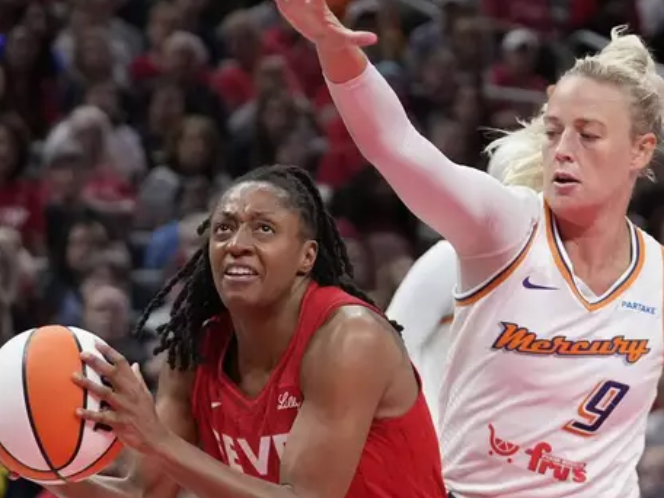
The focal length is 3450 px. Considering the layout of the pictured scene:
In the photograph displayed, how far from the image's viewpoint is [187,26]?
2107cm

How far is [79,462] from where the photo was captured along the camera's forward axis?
22.2 ft

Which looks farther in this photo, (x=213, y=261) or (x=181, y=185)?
(x=181, y=185)

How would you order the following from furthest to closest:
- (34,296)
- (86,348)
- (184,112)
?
1. (184,112)
2. (34,296)
3. (86,348)

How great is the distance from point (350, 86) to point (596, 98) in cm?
93

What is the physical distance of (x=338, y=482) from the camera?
6.74 meters

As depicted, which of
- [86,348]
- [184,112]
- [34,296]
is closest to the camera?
[86,348]

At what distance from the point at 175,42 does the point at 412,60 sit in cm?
235

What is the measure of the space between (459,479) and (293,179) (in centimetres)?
91

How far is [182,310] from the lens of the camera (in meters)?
7.52

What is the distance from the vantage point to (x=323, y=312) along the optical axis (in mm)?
7071

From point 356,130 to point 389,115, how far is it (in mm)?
82

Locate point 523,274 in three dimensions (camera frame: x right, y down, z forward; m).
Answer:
(0.42, 0.06, 7.50)

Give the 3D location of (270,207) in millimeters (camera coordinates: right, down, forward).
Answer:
(-126, -85, 7042)

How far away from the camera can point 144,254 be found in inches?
692

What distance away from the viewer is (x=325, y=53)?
6.79 meters

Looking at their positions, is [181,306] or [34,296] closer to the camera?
[181,306]

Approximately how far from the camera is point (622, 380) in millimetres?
7559

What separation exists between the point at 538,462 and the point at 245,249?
3.28 feet

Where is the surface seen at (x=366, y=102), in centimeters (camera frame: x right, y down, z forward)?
(7, -29, 683)

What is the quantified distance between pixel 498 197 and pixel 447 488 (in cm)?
90

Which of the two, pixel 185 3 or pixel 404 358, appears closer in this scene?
pixel 404 358

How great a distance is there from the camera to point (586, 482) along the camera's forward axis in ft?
24.8
